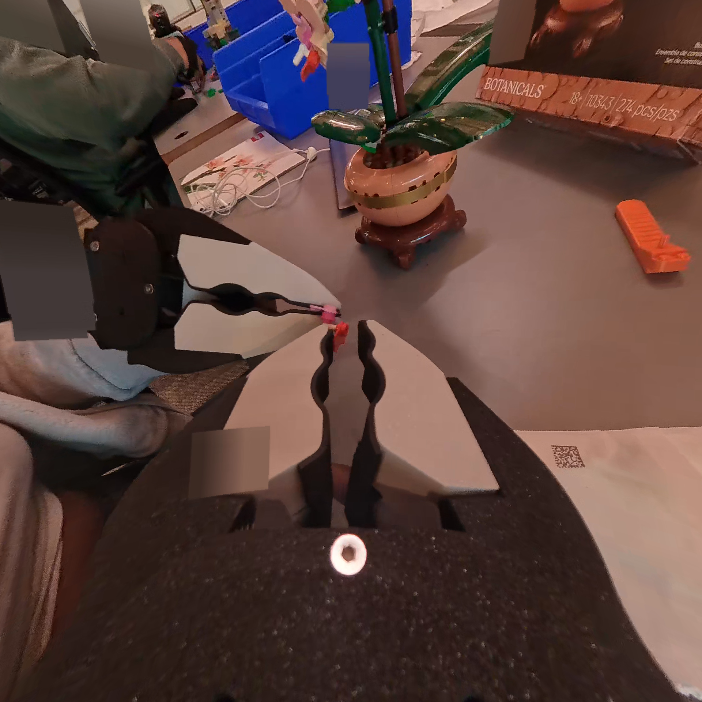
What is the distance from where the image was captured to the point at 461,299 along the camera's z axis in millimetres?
213

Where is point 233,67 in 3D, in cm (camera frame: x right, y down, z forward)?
(-21.2, -51.1, 53.0)

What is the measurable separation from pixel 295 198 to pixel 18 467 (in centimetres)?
35.9

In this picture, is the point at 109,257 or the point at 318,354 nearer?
the point at 318,354

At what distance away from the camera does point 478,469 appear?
0.067 meters

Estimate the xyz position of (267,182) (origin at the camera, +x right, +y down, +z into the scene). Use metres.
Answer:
(-0.119, -0.239, 0.417)

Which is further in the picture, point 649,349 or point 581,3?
point 581,3

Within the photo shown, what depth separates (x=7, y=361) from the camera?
24.6 cm

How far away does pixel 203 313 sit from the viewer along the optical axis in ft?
0.519

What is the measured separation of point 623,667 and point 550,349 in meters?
0.163

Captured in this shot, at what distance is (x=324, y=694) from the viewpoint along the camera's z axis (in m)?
0.037

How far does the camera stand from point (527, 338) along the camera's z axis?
18.3 centimetres

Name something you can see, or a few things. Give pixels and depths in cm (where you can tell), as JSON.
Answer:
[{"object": "orange brick separator", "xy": [651, 243], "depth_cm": 18.4}, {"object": "white paper bag", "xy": [627, 513], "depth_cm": 12.6}, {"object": "white cable", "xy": [235, 170]}]

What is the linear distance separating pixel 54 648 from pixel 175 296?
162 mm

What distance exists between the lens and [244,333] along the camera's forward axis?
15.5cm

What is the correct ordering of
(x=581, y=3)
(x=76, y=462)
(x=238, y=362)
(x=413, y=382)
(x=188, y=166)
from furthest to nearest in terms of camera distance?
(x=238, y=362), (x=188, y=166), (x=76, y=462), (x=581, y=3), (x=413, y=382)

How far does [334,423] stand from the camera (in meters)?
0.190

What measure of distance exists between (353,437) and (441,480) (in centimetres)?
12.1
